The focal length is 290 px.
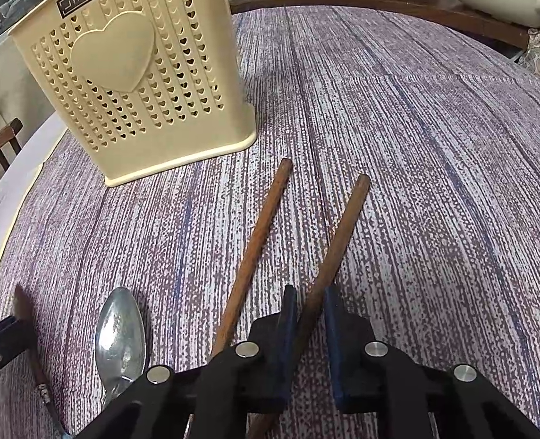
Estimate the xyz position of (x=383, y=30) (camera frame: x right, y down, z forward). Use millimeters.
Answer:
(146, -263, 317)

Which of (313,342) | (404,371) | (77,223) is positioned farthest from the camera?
(77,223)

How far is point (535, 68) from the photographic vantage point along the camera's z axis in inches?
13.83

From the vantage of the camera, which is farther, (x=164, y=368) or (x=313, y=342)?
(x=313, y=342)

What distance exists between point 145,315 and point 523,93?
15.01 inches

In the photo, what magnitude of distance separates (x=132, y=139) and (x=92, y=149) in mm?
36

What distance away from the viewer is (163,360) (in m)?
0.125

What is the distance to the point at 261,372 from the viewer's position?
7.1 centimetres

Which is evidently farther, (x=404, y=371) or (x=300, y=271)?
(x=300, y=271)

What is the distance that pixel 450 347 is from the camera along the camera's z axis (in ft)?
0.326

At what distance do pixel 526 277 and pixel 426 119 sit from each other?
137 mm

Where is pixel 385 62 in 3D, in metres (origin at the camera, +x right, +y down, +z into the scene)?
(0.114, -0.164, 0.252)

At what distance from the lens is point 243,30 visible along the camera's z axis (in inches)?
15.73

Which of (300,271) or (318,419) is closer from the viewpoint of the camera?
(318,419)

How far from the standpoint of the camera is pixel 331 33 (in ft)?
1.073

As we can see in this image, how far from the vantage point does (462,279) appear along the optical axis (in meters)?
0.115

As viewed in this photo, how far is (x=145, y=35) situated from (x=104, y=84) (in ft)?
0.140

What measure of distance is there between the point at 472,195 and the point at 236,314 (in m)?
0.146

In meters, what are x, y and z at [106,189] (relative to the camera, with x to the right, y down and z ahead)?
(-0.137, -0.024, 0.215)

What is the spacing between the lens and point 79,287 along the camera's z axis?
163 mm

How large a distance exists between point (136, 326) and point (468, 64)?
0.384 m

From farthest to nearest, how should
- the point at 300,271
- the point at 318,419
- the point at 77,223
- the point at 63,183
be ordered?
the point at 63,183 > the point at 77,223 > the point at 300,271 > the point at 318,419

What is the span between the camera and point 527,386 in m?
0.074
